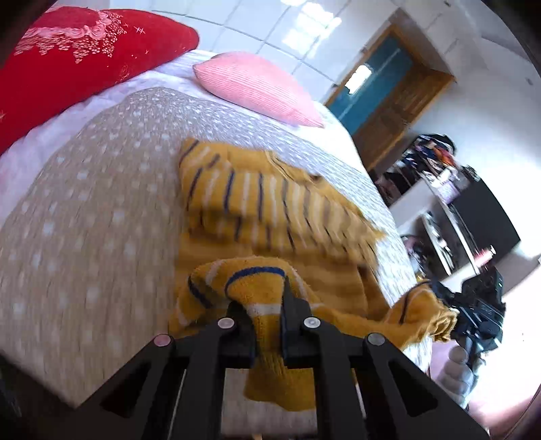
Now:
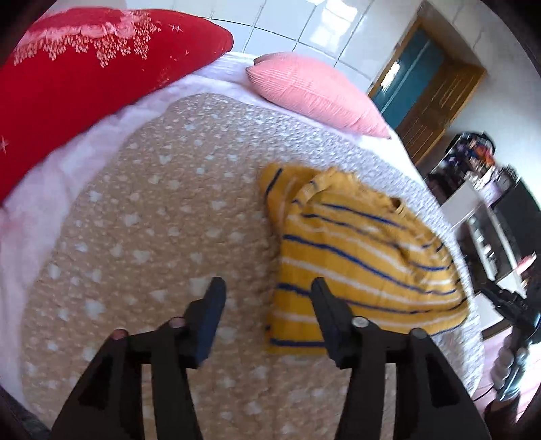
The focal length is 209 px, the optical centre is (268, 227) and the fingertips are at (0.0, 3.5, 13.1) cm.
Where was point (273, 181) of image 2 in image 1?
[189, 150]
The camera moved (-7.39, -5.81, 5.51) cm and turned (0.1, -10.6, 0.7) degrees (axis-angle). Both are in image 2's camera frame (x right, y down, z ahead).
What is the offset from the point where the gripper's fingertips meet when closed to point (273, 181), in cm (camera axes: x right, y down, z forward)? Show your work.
Match in image 1: (189, 150)
Lens distortion: too large to triangulate
Depth by eye ≈ 25.6 cm
Right of the camera = (x - centre x) * depth / focal length = (273 - 268) * 25.6 / 209 = 0.6 cm
Down from the camera = (y - centre y) * depth / focal length = (181 - 227) * 25.6 / 209 = -5.6 cm
Offset = (right, down, depth) - fingertips = (0.6, -5.6, 25.6) - (0.0, 3.5, 13.1) = (0.6, -9.1, 12.5) cm
Is that point where the fingertips would close? no
